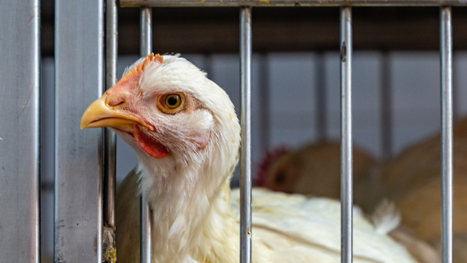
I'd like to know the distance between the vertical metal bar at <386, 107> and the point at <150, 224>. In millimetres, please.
469 mm
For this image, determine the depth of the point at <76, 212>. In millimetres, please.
199 mm
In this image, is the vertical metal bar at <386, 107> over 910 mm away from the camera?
No
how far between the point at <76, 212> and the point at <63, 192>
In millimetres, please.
9 mm
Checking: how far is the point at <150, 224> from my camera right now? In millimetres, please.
208 mm
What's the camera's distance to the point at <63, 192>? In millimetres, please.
199 mm
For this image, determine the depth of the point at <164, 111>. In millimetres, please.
201 mm
